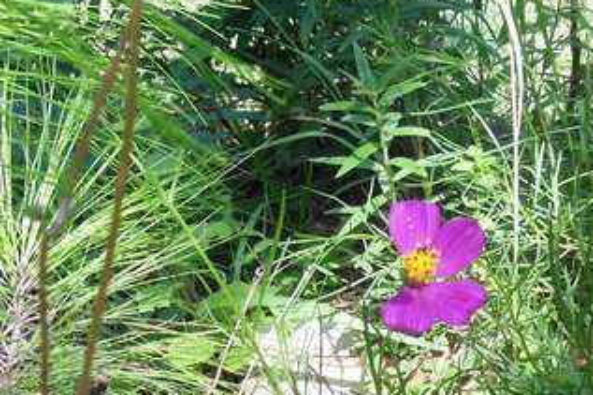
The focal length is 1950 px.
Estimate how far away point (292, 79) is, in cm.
122.8
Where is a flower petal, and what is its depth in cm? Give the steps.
Pixel: (455, 300)
Edge pixels: (423, 294), (485, 300)
Apparent size = √((485 - 423)² + (300 - 294)²) = 62 px
Real size ≈ 3.0 cm
Depth = focal length · real size / apparent size = 1950 · 3.0 / 62 = 94.4 cm
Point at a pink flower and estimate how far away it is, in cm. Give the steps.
Pixel: (431, 268)
Edge pixels: (427, 330), (433, 203)
Apparent size = √((433 - 427)² + (330 - 203)²) = 127 px
Real size ≈ 6.2 cm
Depth = focal length · real size / apparent size = 1950 · 6.2 / 127 = 95.2 cm
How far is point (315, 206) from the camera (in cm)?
126.0
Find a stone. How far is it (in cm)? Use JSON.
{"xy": [309, 365], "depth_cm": 108.0}
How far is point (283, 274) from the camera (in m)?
1.188
